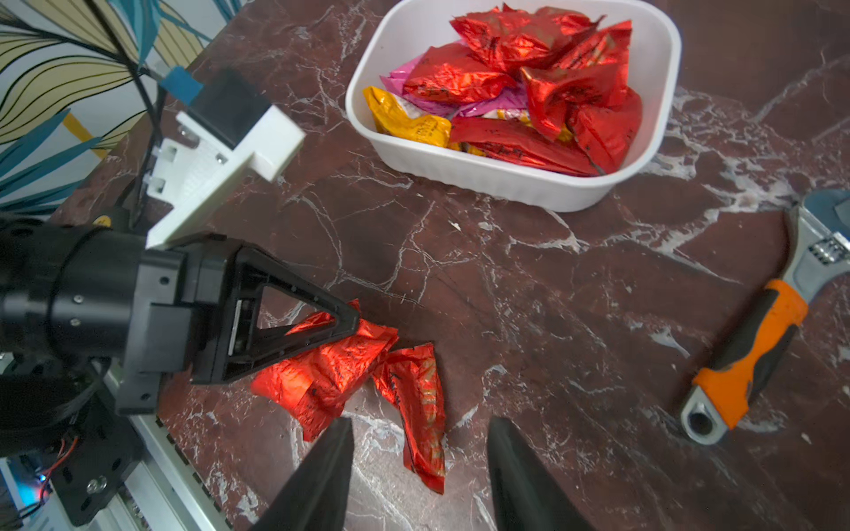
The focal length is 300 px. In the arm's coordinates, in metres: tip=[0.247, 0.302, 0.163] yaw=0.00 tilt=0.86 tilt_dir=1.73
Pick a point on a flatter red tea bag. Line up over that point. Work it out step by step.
Flatter red tea bag: pixel (418, 404)
Going straight down, the gripper lands at: (453, 406)
Error right in the image ≈ -0.023 m
Error up in the image ≈ 0.002 m
Image right, in the arm's axes = (cos(yaw), sin(yaw)) = (cos(0.00), sin(0.00)) = (1.000, 0.000)
Image up, in the arm's axes = (-sin(yaw), cos(yaw)) = (0.000, 1.000)
Move = error right · image right + error up · image up = -0.023 · (1.000, 0.000) + 0.002 · (0.000, 1.000) = (-0.023, 0.002) m
Goal = tip + move = (0.247, 0.302) + (-0.023, 0.002) = (0.224, 0.304) m
Distance to move = √((-0.023)² + 0.002²) = 0.023 m
Lined up to begin with (within 0.02 m)? 0.023 ≥ 0.02, so no
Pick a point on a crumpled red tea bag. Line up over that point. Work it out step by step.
Crumpled red tea bag: pixel (330, 377)
Going straight down, the gripper lands at: (453, 406)
Error right in the image ≈ -0.072 m
Error up in the image ≈ 0.018 m
Image right, in the arm's axes = (cos(yaw), sin(yaw)) = (cos(0.00), sin(0.00)) = (1.000, 0.000)
Image up, in the arm's axes = (-sin(yaw), cos(yaw)) = (0.000, 1.000)
Move = error right · image right + error up · image up = -0.072 · (1.000, 0.000) + 0.018 · (0.000, 1.000) = (-0.072, 0.018) m
Goal = tip + move = (0.247, 0.302) + (-0.072, 0.018) = (0.175, 0.320) m
Distance to move = √((-0.072)² + 0.018²) = 0.074 m
Lined up to begin with (within 0.02 m)? 0.074 ≥ 0.02, so no
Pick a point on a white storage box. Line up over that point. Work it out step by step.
White storage box: pixel (505, 183)
Going straight down, the gripper lands at: (453, 406)
Error right in the image ≈ 0.050 m
Error up in the image ≈ 0.155 m
Image right, in the arm's axes = (cos(yaw), sin(yaw)) = (cos(0.00), sin(0.00)) = (1.000, 0.000)
Image up, in the arm's axes = (-sin(yaw), cos(yaw)) = (0.000, 1.000)
Move = error right · image right + error up · image up = 0.050 · (1.000, 0.000) + 0.155 · (0.000, 1.000) = (0.050, 0.155) m
Goal = tip + move = (0.247, 0.302) + (0.050, 0.155) = (0.297, 0.457) m
Distance to move = √(0.050² + 0.155²) = 0.163 m
Lined up to begin with (within 0.02 m)? 0.163 ≥ 0.02, so no
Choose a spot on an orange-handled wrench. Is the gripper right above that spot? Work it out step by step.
Orange-handled wrench: pixel (753, 349)
Going straight down, the gripper lands at: (453, 406)
Error right in the image ≈ 0.199 m
Error up in the image ≈ 0.037 m
Image right, in the arm's axes = (cos(yaw), sin(yaw)) = (cos(0.00), sin(0.00)) = (1.000, 0.000)
Image up, in the arm's axes = (-sin(yaw), cos(yaw)) = (0.000, 1.000)
Move = error right · image right + error up · image up = 0.199 · (1.000, 0.000) + 0.037 · (0.000, 1.000) = (0.199, 0.037) m
Goal = tip + move = (0.247, 0.302) + (0.199, 0.037) = (0.446, 0.339) m
Distance to move = √(0.199² + 0.037²) = 0.202 m
Lined up (within 0.02 m)? 0.202 ≥ 0.02, so no
